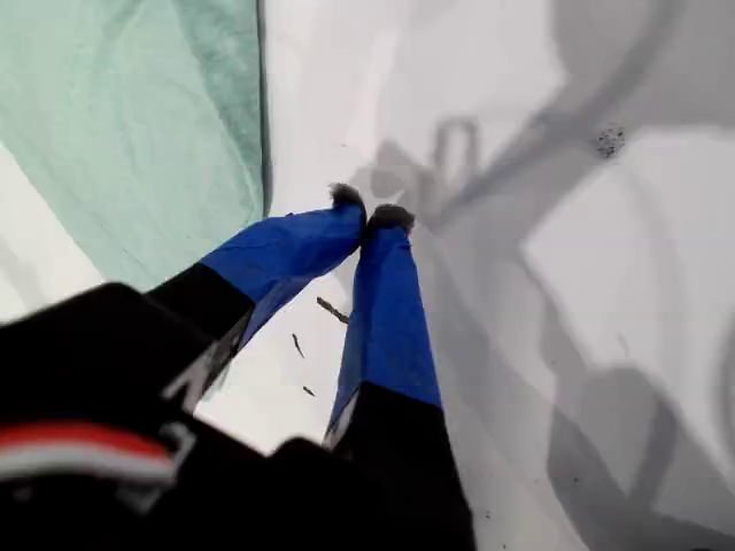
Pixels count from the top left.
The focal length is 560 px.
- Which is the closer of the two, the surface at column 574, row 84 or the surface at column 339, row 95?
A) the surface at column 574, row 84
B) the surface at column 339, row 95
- A
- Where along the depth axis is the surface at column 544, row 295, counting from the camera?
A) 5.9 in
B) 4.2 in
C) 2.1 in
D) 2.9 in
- A
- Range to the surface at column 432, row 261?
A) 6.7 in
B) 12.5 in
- A
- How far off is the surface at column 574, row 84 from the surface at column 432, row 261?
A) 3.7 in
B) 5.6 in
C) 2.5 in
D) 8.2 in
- C
